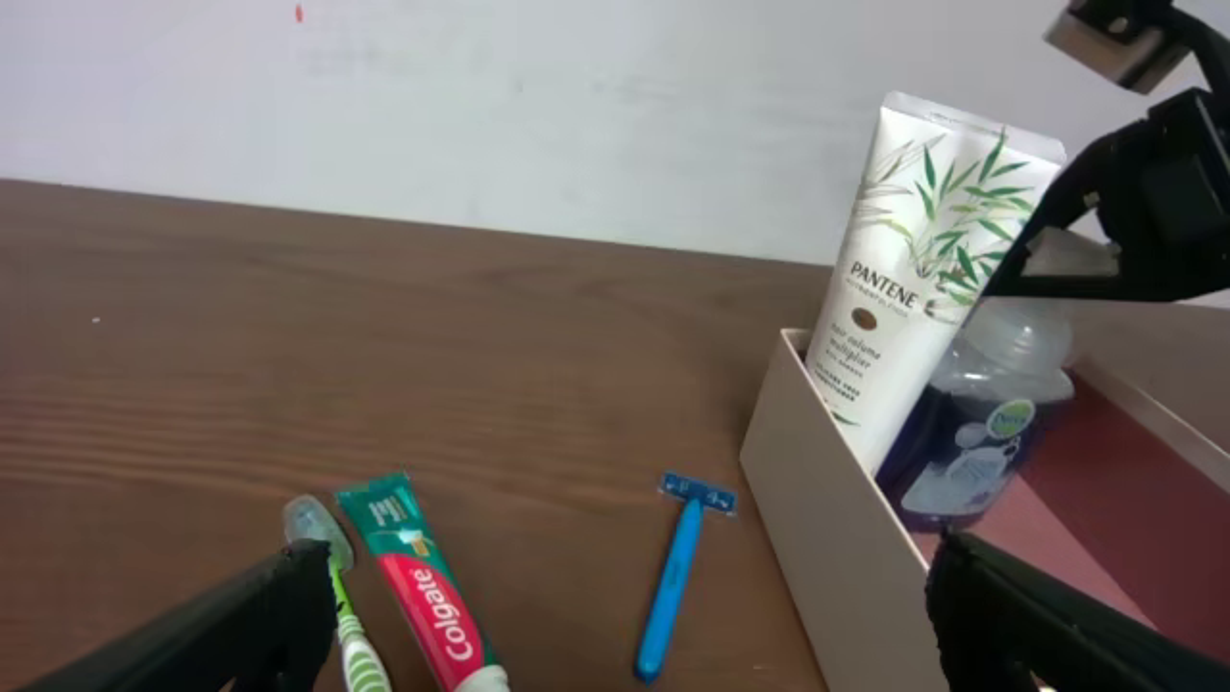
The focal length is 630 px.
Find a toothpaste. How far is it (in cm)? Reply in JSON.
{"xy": [377, 502], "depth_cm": 29.0}
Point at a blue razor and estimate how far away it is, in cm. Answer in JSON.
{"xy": [698, 493], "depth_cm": 33.6}
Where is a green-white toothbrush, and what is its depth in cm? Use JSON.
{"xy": [310, 521], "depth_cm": 26.1}
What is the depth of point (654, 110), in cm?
54.9
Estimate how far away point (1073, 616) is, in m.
0.07
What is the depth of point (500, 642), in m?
0.25
